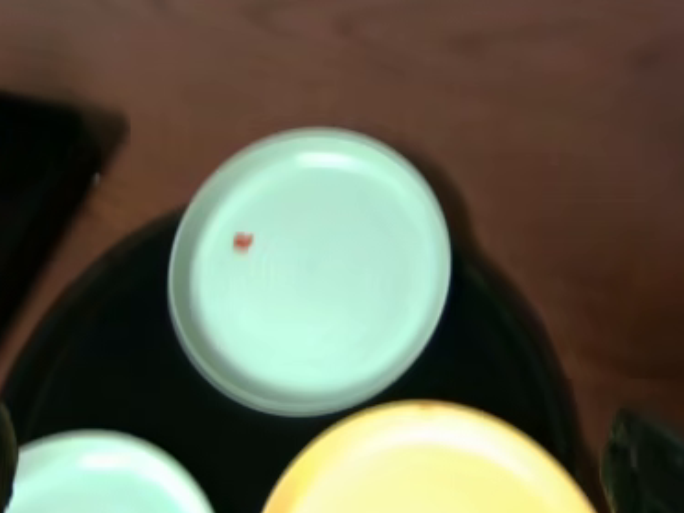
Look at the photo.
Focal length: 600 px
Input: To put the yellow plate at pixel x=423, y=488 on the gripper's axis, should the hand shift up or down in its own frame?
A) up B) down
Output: B
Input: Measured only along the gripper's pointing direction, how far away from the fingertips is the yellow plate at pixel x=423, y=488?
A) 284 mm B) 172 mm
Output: B
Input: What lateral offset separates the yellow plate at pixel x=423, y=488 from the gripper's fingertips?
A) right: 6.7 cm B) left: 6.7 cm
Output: A
